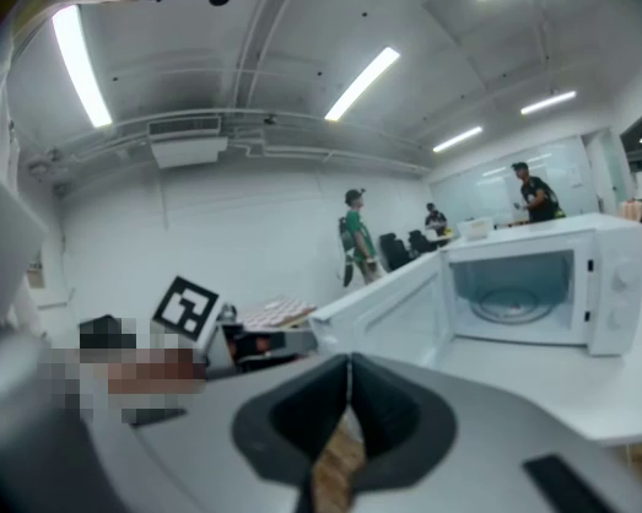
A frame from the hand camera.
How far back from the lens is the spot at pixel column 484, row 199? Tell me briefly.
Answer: Roughly 3.71 metres from the viewpoint.
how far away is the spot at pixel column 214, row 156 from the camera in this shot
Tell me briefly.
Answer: It's 2.47 metres away.
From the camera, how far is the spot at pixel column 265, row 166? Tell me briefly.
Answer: The spot at pixel column 265, row 166 sits about 3.13 metres away.
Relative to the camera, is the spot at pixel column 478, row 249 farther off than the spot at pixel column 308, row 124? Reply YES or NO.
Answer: NO
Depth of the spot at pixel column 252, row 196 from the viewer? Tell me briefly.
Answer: It's roughly 2.97 metres from the lens.
